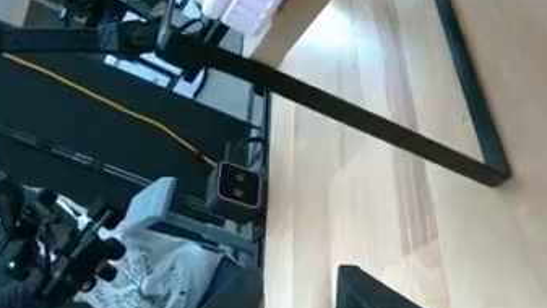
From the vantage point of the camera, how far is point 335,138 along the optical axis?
0.443 m

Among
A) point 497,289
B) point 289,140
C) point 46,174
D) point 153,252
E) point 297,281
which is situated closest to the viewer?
point 497,289

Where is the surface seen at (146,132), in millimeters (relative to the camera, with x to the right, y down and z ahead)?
(-612, -103, 2525)

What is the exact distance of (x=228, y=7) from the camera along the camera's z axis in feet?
0.628

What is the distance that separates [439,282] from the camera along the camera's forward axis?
28.4 cm

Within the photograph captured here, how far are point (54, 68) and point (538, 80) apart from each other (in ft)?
8.082

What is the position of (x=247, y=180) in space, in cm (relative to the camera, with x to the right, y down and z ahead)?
(-2.6, 2.6, 51.0)

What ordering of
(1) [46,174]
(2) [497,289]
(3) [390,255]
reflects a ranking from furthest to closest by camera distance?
(1) [46,174], (3) [390,255], (2) [497,289]

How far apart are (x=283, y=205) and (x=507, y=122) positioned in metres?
0.234

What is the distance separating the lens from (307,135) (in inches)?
19.27

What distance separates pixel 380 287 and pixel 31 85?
8.354ft

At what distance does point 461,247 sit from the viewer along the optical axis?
0.921 feet

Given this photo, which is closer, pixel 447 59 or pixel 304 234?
pixel 447 59

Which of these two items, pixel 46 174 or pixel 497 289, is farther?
pixel 46 174

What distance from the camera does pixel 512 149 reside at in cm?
27.8

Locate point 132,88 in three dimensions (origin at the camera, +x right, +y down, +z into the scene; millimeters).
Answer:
(-693, -319, 2577)

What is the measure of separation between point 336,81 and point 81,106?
2.183 meters

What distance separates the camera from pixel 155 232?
4.197 feet

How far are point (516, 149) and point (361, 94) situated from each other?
17.2 centimetres

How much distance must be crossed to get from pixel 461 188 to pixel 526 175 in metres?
0.040

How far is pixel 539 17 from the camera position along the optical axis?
297 millimetres

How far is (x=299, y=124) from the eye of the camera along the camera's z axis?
1.678 feet

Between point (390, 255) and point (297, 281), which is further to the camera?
point (297, 281)
